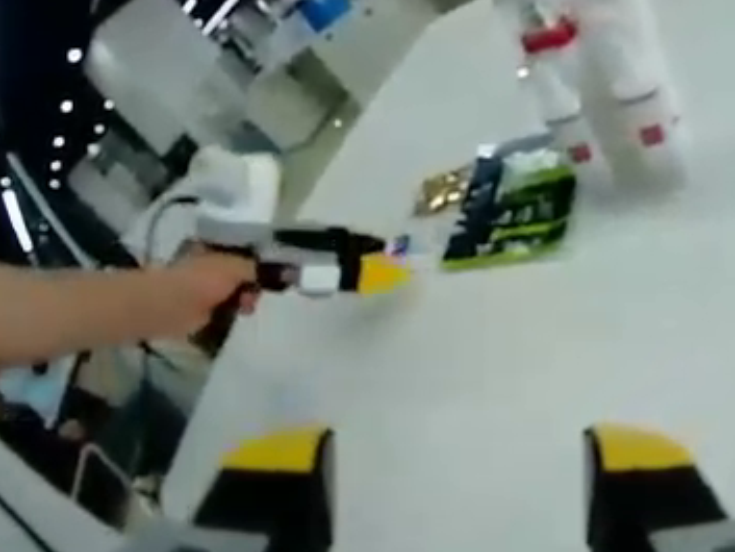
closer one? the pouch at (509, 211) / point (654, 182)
point (654, 182)
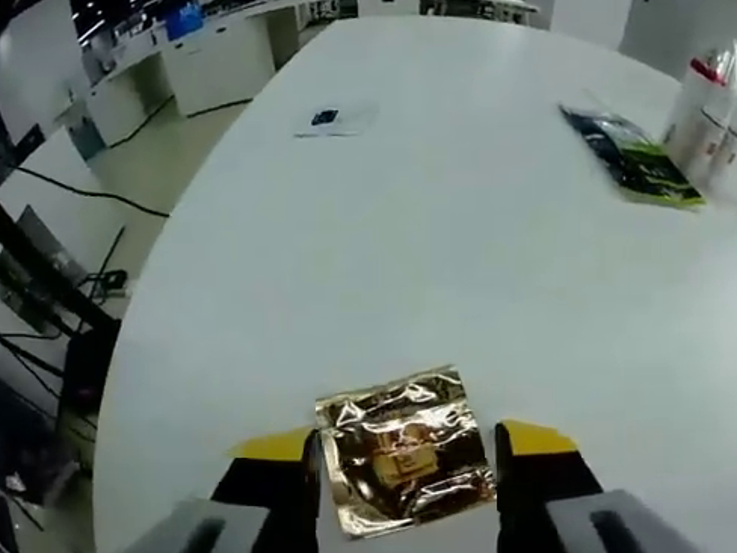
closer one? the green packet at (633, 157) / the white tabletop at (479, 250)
white tabletop
